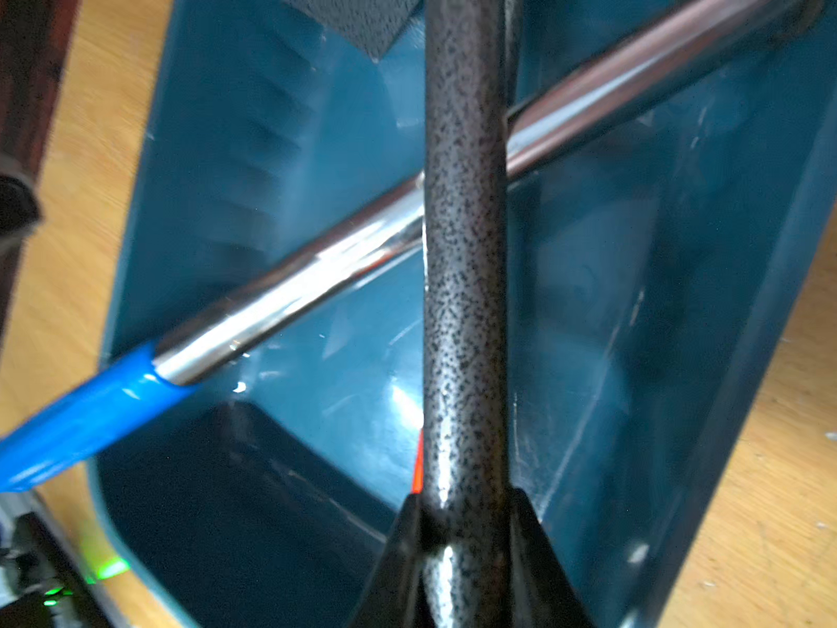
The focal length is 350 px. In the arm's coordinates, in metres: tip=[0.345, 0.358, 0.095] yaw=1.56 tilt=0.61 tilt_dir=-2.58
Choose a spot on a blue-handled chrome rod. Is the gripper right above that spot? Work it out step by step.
Blue-handled chrome rod: at (282, 304)
Spot straight below the gripper: (515, 429)
Error right in the image: about -0.070 m
Error up in the image: about 0.053 m
Image right, in the arm's axes = (cos(yaw), sin(yaw)) = (cos(1.56), sin(1.56)) = (0.011, 1.000)
Image up, in the arm's axes = (-sin(yaw), cos(yaw)) = (-1.000, 0.011)
Move = error right * image right + error up * image up = -0.070 * (0.011, 1.000) + 0.053 * (-1.000, 0.011) = (-0.054, -0.069) m
New position = tip + move = (0.345, 0.358) + (-0.054, -0.069) = (0.291, 0.289) m
Distance to move = sqrt((-0.054)^2 + (-0.069)^2) = 0.088 m
Lined up (within 0.02 m)? 0.088 >= 0.02, so no
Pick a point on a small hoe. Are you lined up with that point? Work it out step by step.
Small hoe: at (465, 245)
Spot straight below the gripper: (515, 429)
Error right in the image: about 0.007 m (measured parallel to the ground, though from here the point appears left of the landing spot)
Error up in the image: about 0.064 m
Image right, in the arm's axes = (cos(yaw), sin(yaw)) = (cos(1.56), sin(1.56)) = (0.011, 1.000)
Image up, in the arm's axes = (-sin(yaw), cos(yaw)) = (-1.000, 0.011)
Move = error right * image right + error up * image up = 0.007 * (0.011, 1.000) + 0.064 * (-1.000, 0.011) = (-0.064, 0.008) m
New position = tip + move = (0.345, 0.358) + (-0.064, 0.008) = (0.281, 0.366) m
Distance to move = sqrt((-0.064)^2 + 0.008^2) = 0.064 m
Lined up (within 0.02 m)? 0.064 >= 0.02, so no
